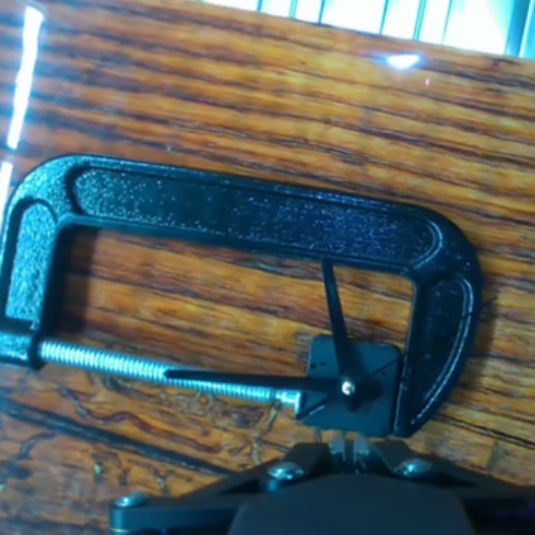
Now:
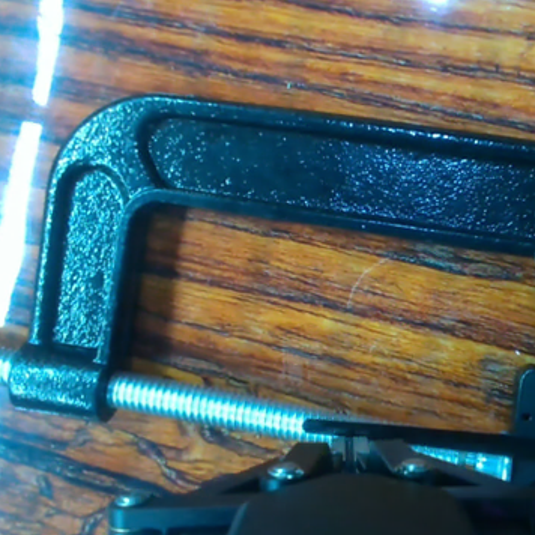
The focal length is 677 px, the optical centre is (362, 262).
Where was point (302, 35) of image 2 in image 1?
[179, 116]
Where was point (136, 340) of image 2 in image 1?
[61, 318]
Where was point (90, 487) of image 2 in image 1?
[27, 421]
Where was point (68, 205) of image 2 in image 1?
[18, 225]
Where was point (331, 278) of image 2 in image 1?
[195, 277]
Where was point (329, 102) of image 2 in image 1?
[196, 160]
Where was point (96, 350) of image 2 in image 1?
[32, 321]
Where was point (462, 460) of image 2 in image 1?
[272, 395]
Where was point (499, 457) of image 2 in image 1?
[294, 391]
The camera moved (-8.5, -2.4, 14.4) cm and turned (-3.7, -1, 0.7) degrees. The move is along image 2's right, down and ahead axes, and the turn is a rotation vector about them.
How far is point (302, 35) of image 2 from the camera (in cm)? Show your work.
In image 1: (179, 116)
Lens distortion: small
Corrected for the turn = (179, 116) rotated by (3.7, 1, -0.7) degrees = (187, 73)
Shift in x = 187 - 302 = -115 px
Pixels from centre = 187 - 362 = -175 px
Depth = (focal length · move right - pixels from centre · move ahead) / shift = (677 · (-8.5) - (-175) · 14.4) / (-115) = (-5754.5 - (-2520)) / (-115) = -3234.5 / (-115) = 28.1 cm
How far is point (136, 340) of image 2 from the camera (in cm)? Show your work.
In image 1: (61, 318)
Lens distortion: small
Corrected for the turn = (61, 318) rotated by (3.7, 1, -0.7) degrees = (76, 277)
Shift in y = 277 - 340 = -63 px
Pixels from centre = 277 - 262 = 15 px
Depth = (focal length · move down - pixels from centre · move ahead) / shift = (677 · (-2.4) - 15 · 14.4) / (-63) = (-1624.8 - 216) / (-63) = -1840.8 / (-63) = 29.2 cm
